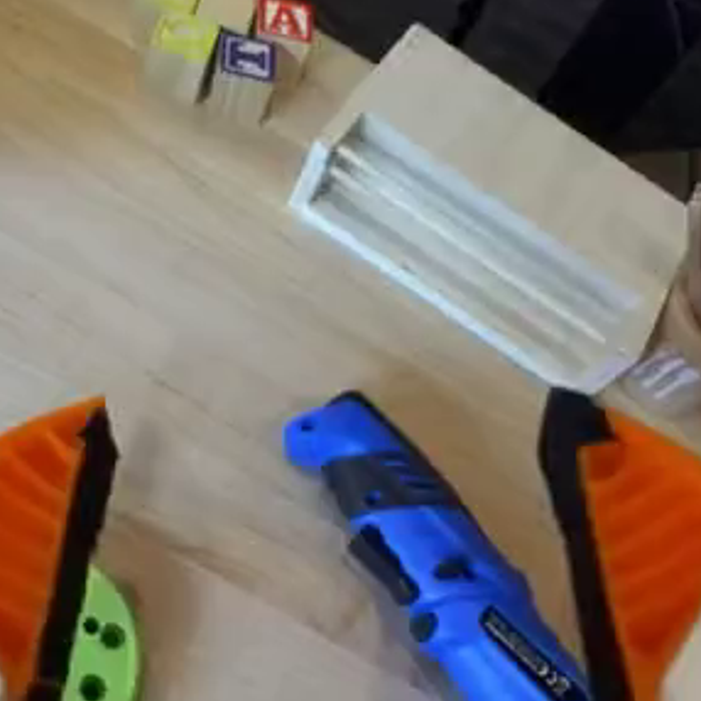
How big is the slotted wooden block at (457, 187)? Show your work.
True size ~ 18.4 cm
Edges: (342, 110), (656, 320)
Size in pixels = sqrt((656 - 342)**2 + (320 - 110)**2) = 378 px
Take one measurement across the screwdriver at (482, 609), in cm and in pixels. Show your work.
True size ~ 5.1 cm
Edges: (422, 653), (526, 579)
Size in pixels = sqrt((526 - 422)**2 + (653 - 579)**2) = 128 px
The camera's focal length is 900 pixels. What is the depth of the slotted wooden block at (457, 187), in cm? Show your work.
Distance from the camera = focal length * true size / size in pixels = 900 * 18.4 / 378 = 43.8 cm
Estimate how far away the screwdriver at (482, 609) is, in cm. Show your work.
Distance from the camera = focal length * true size / size in pixels = 900 * 5.1 / 128 = 35.9 cm
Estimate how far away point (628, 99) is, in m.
1.455
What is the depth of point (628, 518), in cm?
14.5
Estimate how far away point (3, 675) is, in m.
0.114
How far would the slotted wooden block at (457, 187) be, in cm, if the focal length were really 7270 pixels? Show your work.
Distance from the camera = focal length * true size / size in pixels = 7270 * 18.4 / 378 = 353.9 cm
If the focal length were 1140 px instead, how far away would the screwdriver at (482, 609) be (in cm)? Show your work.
Distance from the camera = focal length * true size / size in pixels = 1140 * 5.1 / 128 = 45.4 cm
